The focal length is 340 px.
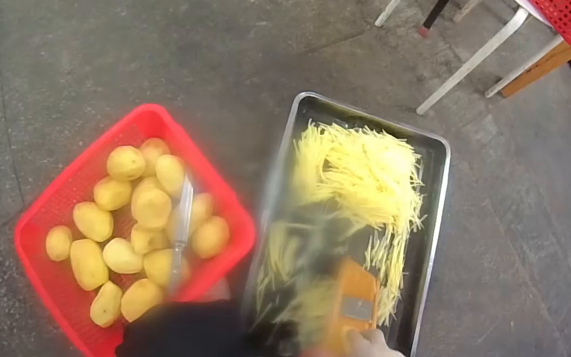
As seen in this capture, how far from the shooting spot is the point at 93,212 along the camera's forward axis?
21.11 inches

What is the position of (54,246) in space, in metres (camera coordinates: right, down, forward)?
(-0.398, 0.116, 0.465)

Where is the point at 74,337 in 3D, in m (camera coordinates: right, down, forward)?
(-0.335, 0.239, 0.400)

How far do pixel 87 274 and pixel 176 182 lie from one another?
0.236m

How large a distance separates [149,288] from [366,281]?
0.409 metres

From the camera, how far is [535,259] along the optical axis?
747mm

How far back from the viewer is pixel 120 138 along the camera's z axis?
550 millimetres

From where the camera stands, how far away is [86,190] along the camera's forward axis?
549 millimetres

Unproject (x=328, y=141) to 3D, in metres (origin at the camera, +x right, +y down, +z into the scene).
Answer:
(0.088, -0.075, 0.693)

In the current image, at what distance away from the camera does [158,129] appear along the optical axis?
593 mm

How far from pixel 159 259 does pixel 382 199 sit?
1.501 feet

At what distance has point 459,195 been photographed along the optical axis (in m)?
0.752

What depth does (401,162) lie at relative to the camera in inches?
27.58

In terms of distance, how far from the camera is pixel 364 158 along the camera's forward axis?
27.01 inches

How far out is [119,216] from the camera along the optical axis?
0.580m

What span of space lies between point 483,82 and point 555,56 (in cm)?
22.9
